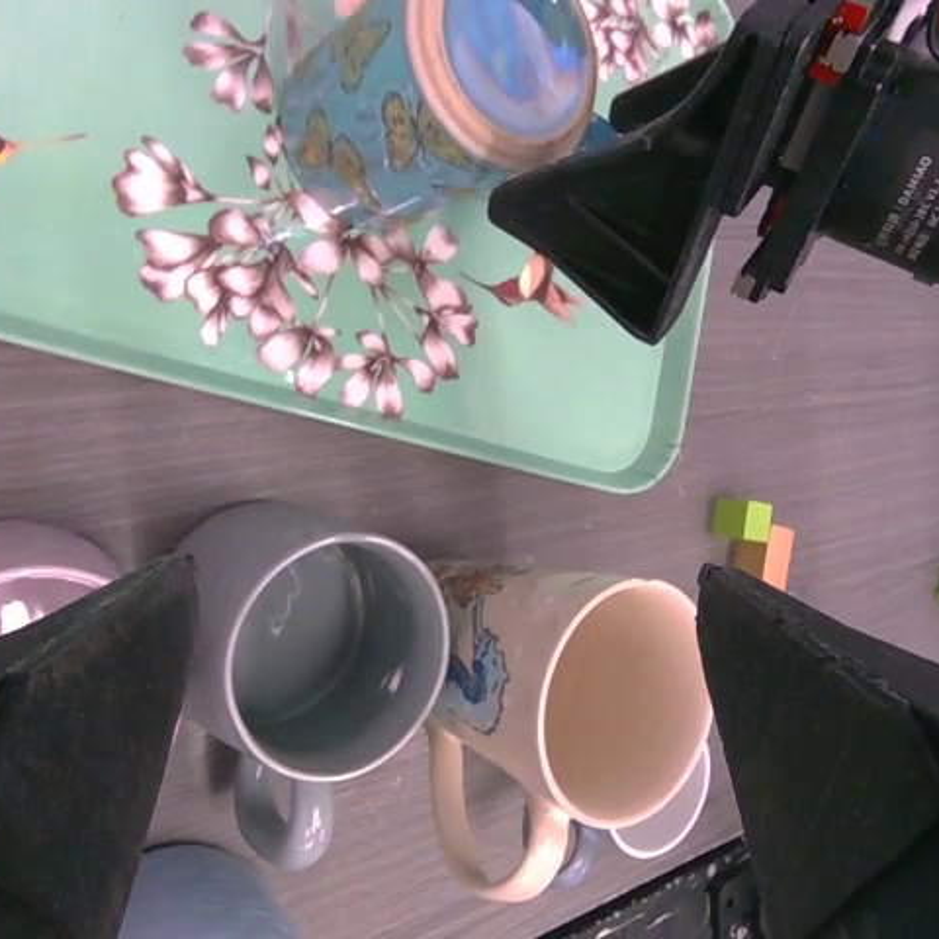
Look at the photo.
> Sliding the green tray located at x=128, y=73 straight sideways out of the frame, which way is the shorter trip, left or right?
left
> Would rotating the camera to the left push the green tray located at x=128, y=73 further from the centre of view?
no
